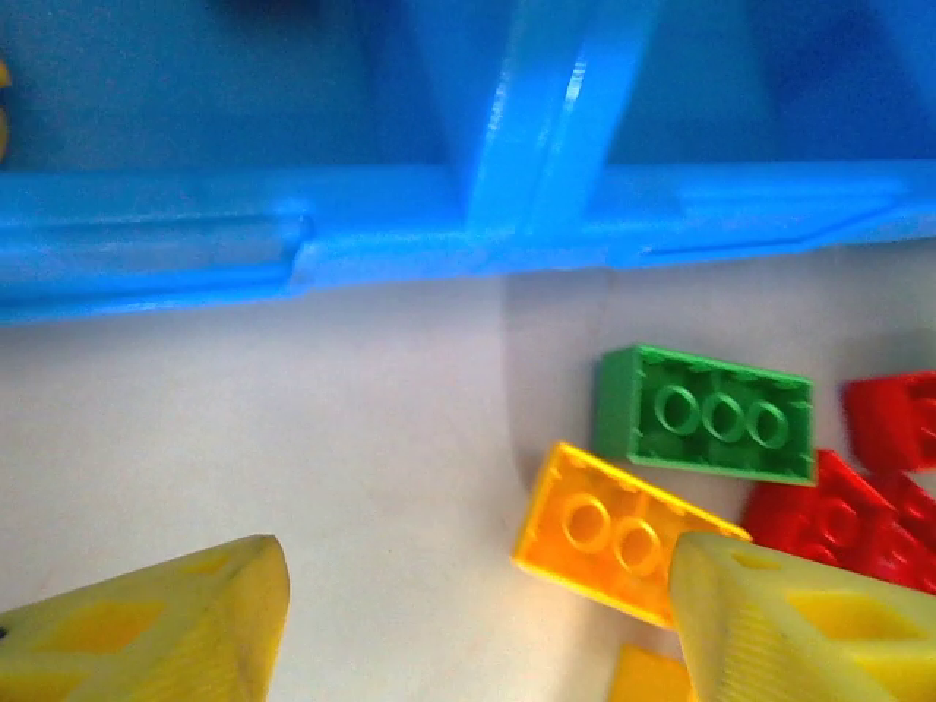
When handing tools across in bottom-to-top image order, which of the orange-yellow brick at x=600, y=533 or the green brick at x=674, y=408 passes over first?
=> the orange-yellow brick
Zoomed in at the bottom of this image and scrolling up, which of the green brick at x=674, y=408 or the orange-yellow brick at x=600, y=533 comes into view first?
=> the orange-yellow brick
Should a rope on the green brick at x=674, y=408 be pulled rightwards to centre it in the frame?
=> no
